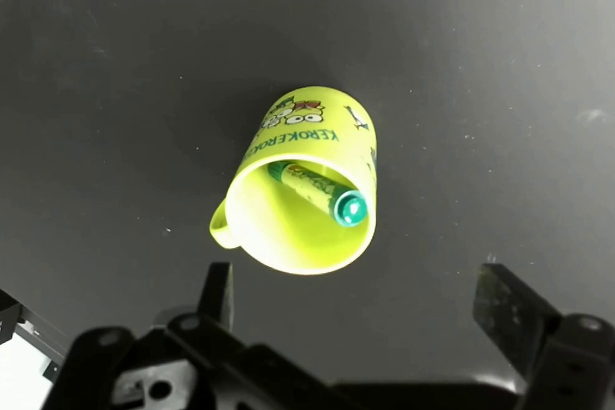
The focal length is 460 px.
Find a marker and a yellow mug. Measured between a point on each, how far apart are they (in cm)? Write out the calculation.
Marker: at (313, 188), depth ≈ 26.3 cm
Yellow mug: at (306, 134), depth ≈ 25.4 cm
Difference across the image ≈ 3.0 cm
Depth difference = 26.3 - 25.4 = 0.9 cm
Straight-line distance = √(difference across the image² + depth difference²) = √(3.0² + 0.9²) = 3.1 cm
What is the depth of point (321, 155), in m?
0.238
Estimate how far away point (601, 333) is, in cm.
11.2
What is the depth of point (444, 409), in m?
0.089
